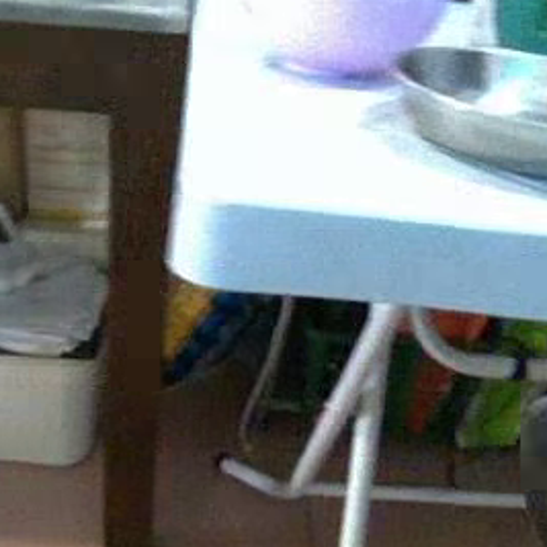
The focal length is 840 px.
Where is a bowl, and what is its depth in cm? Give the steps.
Pixel: (330, 11)
Edge pixels: (245, 3), (434, 25)
Size in pixels = sqrt((434 - 245)^2 + (25 - 3)^2) = 190 px
Real size ≈ 11.2 cm
Depth = focal length * real size / size in pixels = 840 * 11.2 / 190 = 49.5 cm
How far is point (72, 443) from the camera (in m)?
1.238
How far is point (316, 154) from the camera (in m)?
0.383
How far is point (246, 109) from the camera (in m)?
0.439
